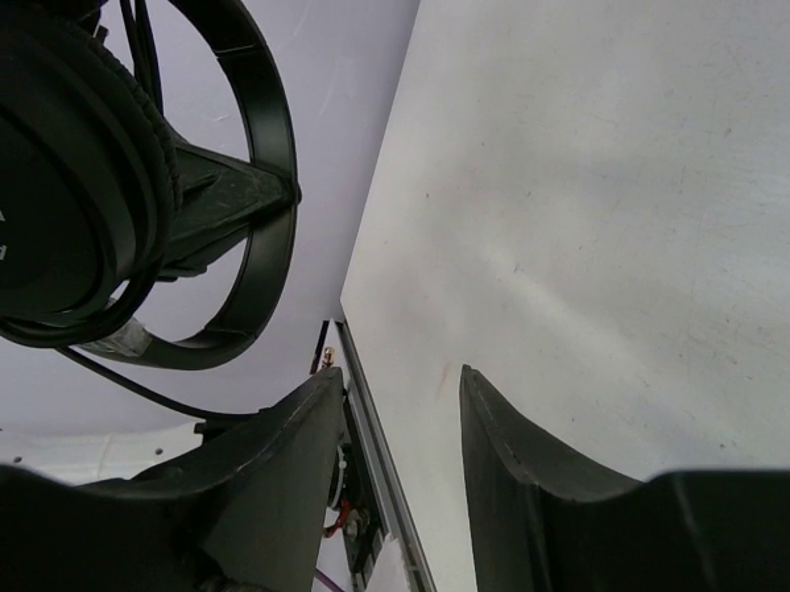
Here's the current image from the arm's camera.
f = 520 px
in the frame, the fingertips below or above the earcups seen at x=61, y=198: Below.
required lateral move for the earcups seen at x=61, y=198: Left.
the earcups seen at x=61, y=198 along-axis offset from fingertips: 0.6 cm.
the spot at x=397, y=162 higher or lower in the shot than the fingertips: Higher.
